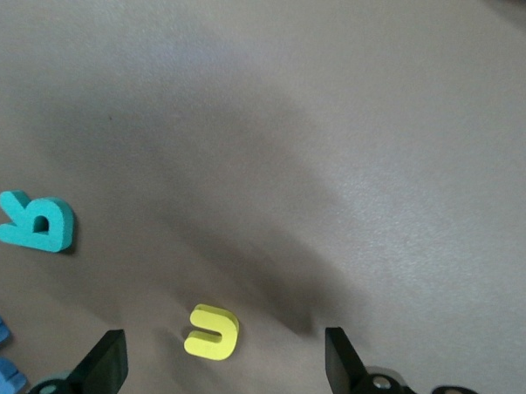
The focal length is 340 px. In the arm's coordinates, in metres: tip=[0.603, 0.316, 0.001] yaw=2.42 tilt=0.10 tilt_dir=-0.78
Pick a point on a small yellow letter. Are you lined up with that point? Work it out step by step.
Small yellow letter: pixel (211, 331)
Where the gripper would land: (226, 333)
Gap right in the picture: about -0.008 m
Gap up in the picture: about -0.002 m
Picture right, in the arm's axes = (cos(yaw), sin(yaw)) = (cos(2.42), sin(2.42)) = (-0.751, 0.661)
Picture up, in the arm's axes = (-sin(yaw), cos(yaw)) = (-0.661, -0.751)
Move = gap right * picture right + gap up * picture up = -0.008 * (-0.751, 0.661) + (-0.002) * (-0.661, -0.751) = (0.007, -0.004) m
Target = tip + move = (0.603, 0.316) + (0.007, -0.004) = (0.610, 0.312) m
Distance to move = sqrt(0.007^2 + (-0.004)^2) = 0.008 m
Lined up (within 0.02 m)? 0.008 < 0.02, so yes
